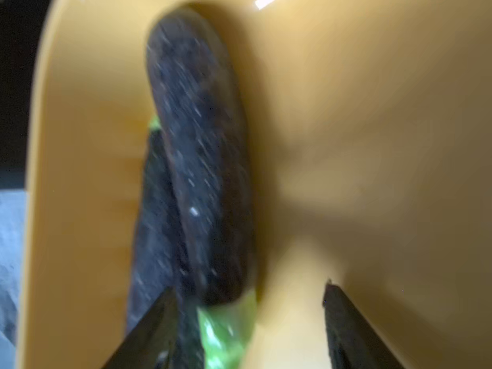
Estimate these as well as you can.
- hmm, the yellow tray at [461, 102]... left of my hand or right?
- Right
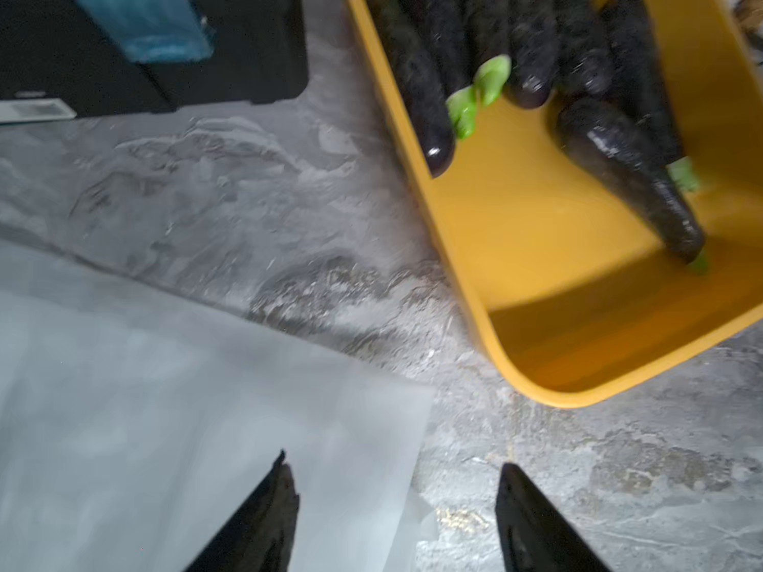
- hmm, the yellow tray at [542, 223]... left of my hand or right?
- Right
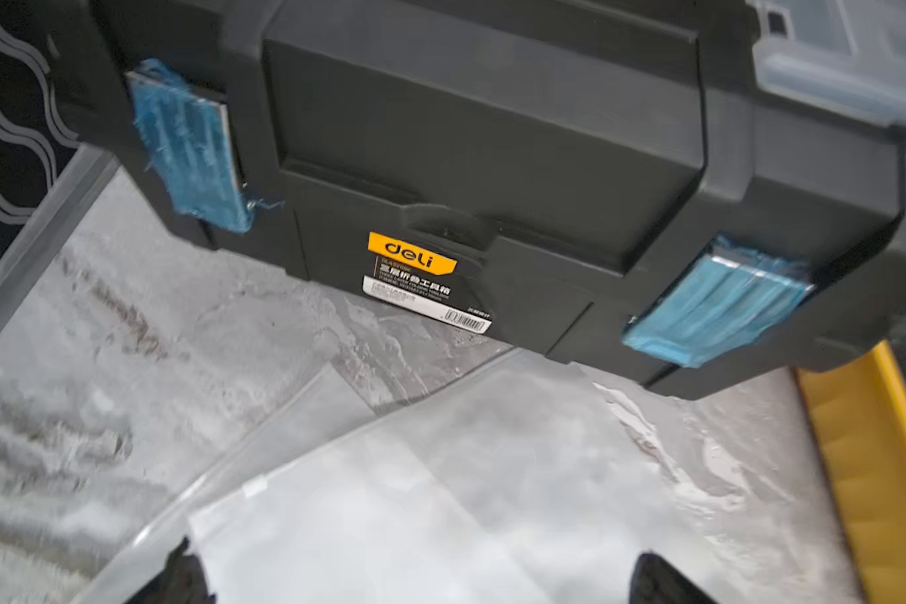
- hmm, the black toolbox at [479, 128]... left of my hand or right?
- Right
